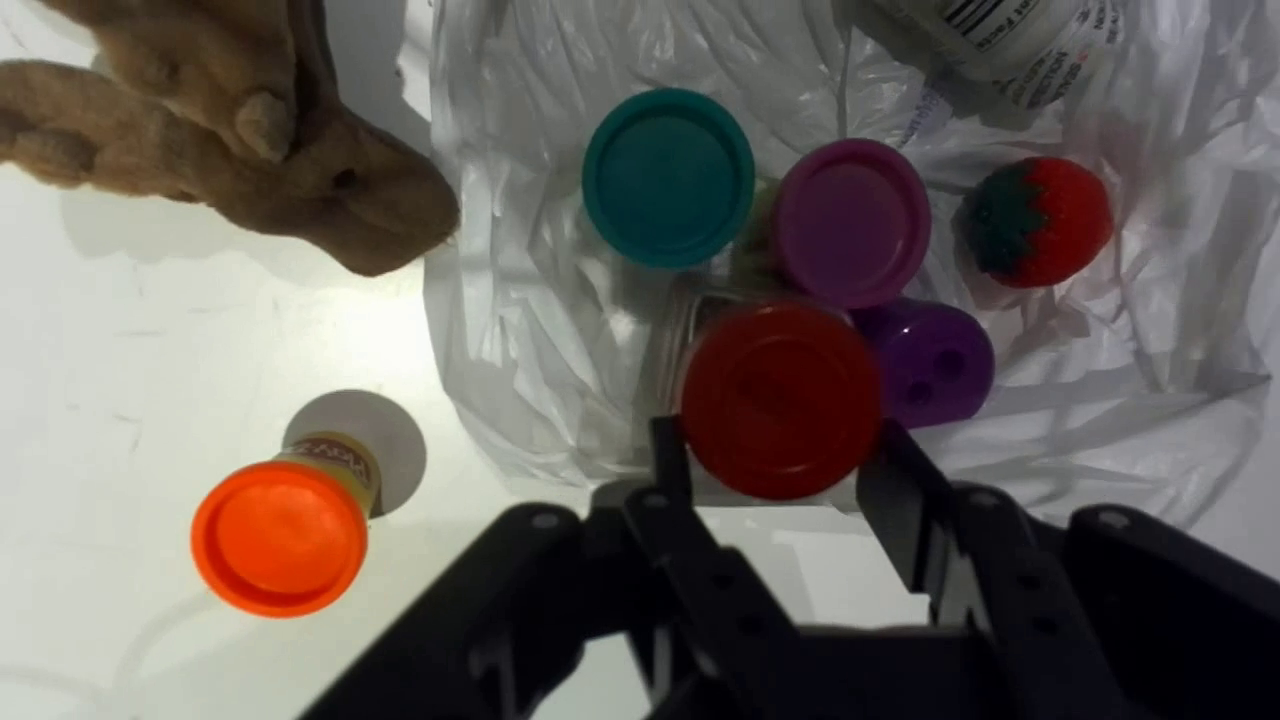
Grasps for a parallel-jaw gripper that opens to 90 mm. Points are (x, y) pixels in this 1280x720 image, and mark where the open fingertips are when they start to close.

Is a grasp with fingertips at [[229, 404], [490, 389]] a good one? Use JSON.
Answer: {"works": false, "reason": "slips"}

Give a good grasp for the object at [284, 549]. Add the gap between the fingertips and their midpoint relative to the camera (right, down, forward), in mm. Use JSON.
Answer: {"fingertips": [[210, 446], [399, 553]], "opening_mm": 72, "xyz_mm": [-116, 48, 254]}

